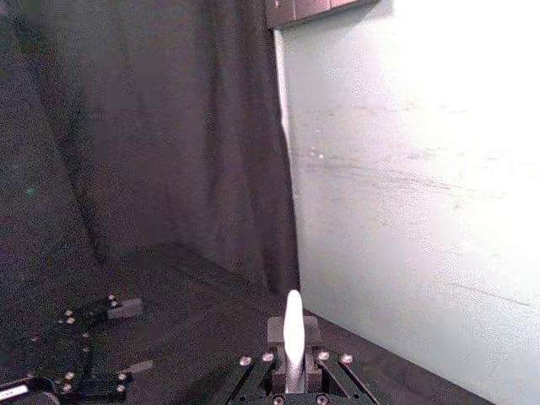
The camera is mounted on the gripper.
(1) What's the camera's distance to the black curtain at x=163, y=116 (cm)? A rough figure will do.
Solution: 74
